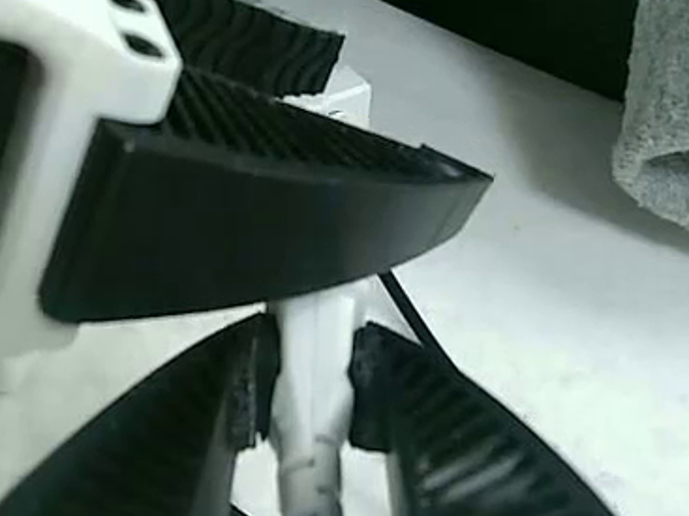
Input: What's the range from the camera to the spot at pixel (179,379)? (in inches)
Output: 4.4 in
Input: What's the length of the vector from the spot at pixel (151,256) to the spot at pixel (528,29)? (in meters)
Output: 0.430 m
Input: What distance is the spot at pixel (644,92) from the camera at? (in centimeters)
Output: 31.9 cm
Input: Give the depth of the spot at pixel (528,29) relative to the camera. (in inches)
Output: 18.8 in
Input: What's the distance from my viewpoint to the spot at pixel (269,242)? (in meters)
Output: 0.097 m
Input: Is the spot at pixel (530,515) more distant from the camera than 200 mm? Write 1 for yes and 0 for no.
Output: 0
